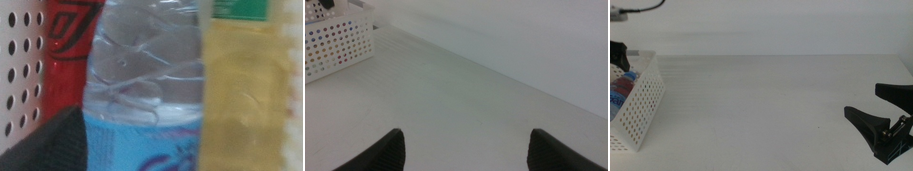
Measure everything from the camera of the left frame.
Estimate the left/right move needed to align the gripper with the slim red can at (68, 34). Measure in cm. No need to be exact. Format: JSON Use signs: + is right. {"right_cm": -8}
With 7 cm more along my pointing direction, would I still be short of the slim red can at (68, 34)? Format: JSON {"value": true}
